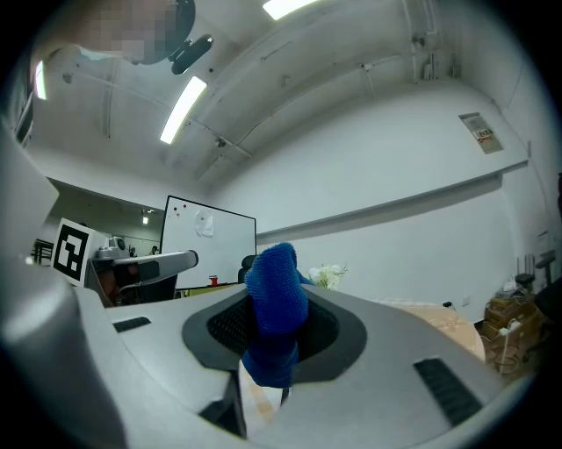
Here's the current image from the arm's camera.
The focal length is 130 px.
Query: The point at (346, 218) and the point at (156, 212): which is further from the camera?
Result: the point at (156, 212)
Query: The point at (244, 238) and the point at (326, 167): which is further from the camera?
Result: the point at (244, 238)
Query: What depth would a depth sensor at the camera report for the point at (222, 272)?
Result: 1.36 metres
Query: Tell me the distance from the viewpoint to the point at (346, 245).
Result: 1.32 metres
